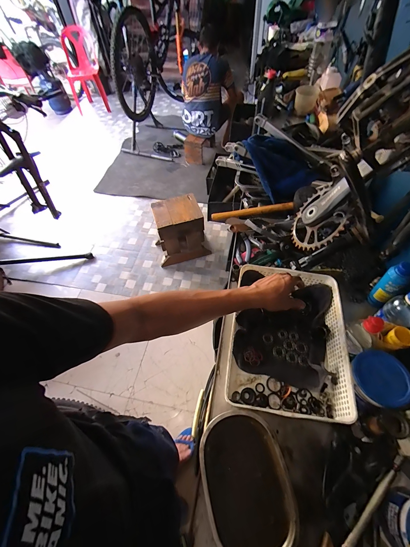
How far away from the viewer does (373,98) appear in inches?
10.95

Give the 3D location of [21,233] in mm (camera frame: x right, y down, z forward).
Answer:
(-1705, -369, 2213)

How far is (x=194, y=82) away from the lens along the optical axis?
2045 mm

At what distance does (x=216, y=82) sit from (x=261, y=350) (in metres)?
2.340

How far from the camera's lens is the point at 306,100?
3.865 ft

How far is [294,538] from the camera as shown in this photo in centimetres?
39.2

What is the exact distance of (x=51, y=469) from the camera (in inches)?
8.50

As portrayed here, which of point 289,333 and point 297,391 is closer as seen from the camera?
point 297,391

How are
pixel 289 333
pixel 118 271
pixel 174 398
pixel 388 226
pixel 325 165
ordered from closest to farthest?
pixel 289 333 < pixel 388 226 < pixel 325 165 < pixel 174 398 < pixel 118 271

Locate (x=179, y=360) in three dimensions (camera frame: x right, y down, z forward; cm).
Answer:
(-15.2, 52.0, 143.0)

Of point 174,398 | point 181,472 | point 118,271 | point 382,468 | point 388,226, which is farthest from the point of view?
point 118,271

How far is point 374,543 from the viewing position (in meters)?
0.396

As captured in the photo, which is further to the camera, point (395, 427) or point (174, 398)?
point (174, 398)

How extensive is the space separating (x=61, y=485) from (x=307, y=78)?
6.444 ft

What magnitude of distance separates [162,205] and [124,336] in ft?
4.381

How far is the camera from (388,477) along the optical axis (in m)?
0.427

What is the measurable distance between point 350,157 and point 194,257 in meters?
1.514

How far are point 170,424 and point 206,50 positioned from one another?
2780 mm

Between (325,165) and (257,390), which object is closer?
(257,390)

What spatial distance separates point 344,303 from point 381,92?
1.747 ft

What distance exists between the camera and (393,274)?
549 mm

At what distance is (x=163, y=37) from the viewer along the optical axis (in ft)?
6.723

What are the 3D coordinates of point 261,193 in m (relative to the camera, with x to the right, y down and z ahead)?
(0.200, -0.282, 0.834)
